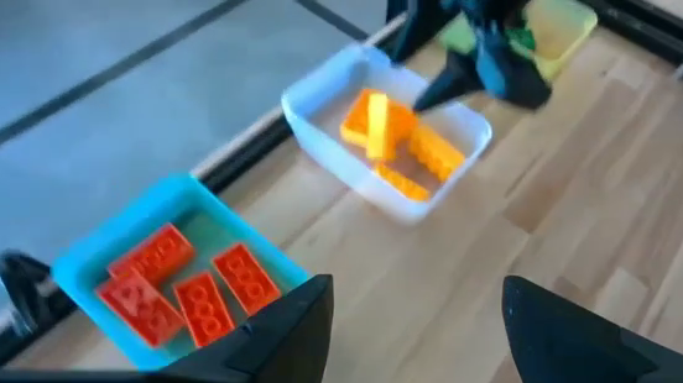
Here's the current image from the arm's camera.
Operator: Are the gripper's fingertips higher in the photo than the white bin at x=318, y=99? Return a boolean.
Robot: False.
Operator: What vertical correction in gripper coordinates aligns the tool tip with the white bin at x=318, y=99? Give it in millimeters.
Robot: For the arm to point straight at the white bin at x=318, y=99, its up/down shift in gripper coordinates is 36 mm up.
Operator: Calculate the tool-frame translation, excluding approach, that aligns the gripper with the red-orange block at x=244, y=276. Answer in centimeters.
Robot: You'd move 13.8 cm to the left and 10.6 cm down.
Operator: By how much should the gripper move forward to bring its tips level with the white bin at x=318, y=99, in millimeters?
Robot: Around 370 mm to go.
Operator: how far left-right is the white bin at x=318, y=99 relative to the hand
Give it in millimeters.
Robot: Roughly 90 mm to the left.
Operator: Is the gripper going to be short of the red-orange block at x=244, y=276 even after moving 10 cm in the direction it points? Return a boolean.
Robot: True
